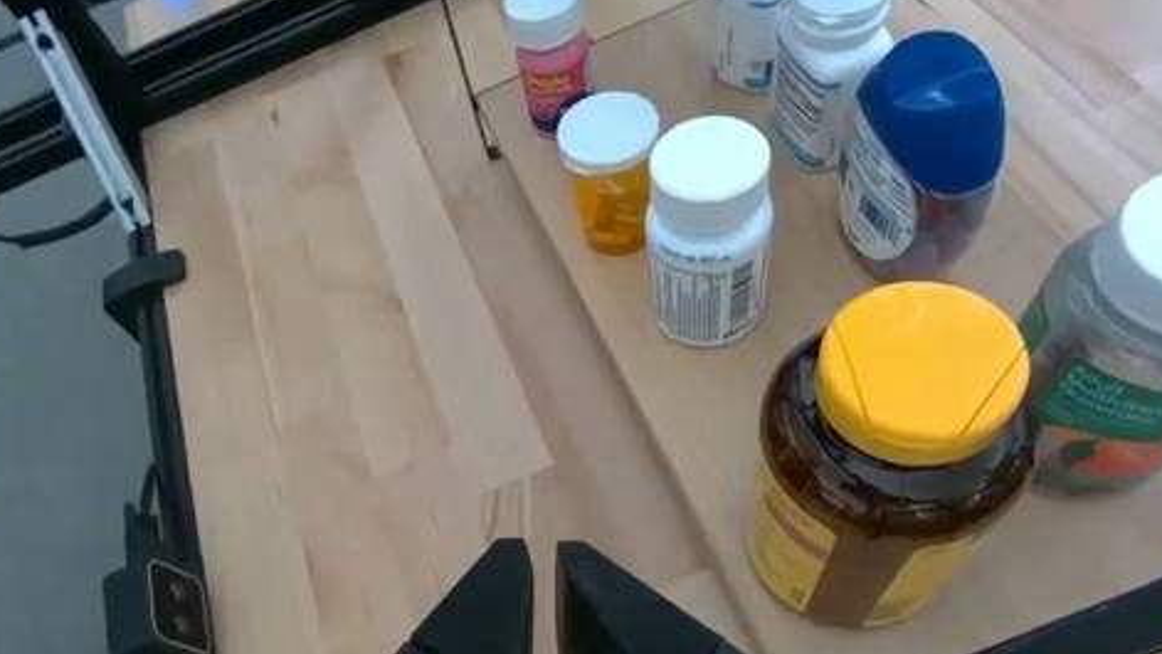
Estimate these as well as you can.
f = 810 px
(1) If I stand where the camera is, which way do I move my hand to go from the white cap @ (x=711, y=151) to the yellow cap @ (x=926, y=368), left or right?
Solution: right
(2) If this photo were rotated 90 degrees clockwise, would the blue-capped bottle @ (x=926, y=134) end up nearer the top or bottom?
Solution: bottom
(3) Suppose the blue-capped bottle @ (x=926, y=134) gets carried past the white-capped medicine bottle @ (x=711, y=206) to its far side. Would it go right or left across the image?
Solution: left
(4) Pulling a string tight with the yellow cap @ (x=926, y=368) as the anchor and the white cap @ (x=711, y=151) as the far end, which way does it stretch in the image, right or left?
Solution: left
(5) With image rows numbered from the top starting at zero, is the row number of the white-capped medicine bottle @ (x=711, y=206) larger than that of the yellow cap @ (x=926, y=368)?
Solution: no
